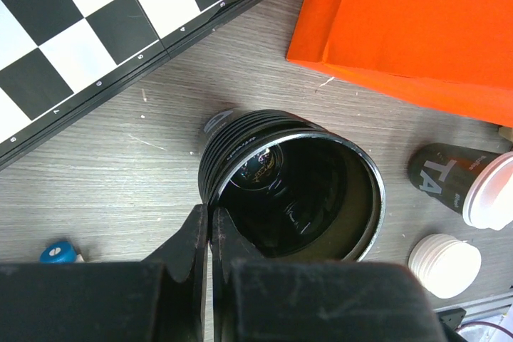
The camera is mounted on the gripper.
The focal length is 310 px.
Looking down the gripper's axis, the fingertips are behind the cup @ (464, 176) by 12.8 centimetres.
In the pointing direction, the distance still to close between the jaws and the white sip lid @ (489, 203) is 9.5 centimetres.
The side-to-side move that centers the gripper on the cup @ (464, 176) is 27.6 centimetres to the right.
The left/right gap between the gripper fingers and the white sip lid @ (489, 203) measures 28.6 centimetres to the right.
